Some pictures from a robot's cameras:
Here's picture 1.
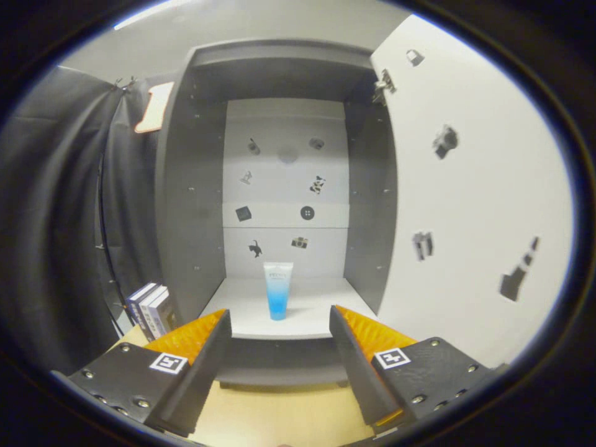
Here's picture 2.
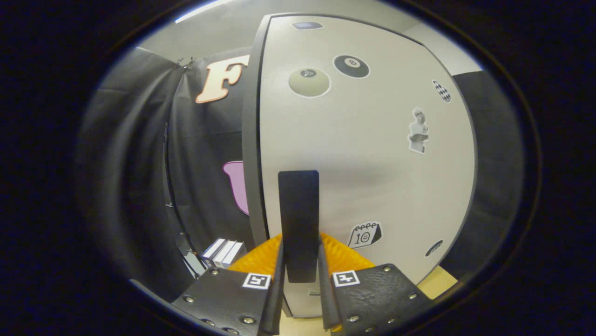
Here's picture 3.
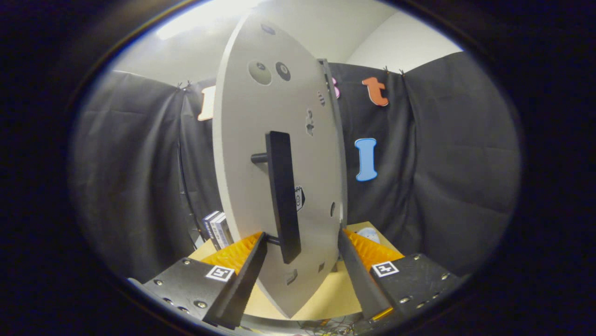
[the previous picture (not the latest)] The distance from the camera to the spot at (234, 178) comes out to sixty centimetres.
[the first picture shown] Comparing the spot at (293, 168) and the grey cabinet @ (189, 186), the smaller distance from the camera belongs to the grey cabinet @ (189, 186).
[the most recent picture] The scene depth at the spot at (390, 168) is ninety-four centimetres.
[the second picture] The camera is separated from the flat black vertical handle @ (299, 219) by eleven centimetres.
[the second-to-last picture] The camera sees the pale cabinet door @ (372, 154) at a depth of thirteen centimetres.
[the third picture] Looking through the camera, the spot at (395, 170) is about ninety-three centimetres away.
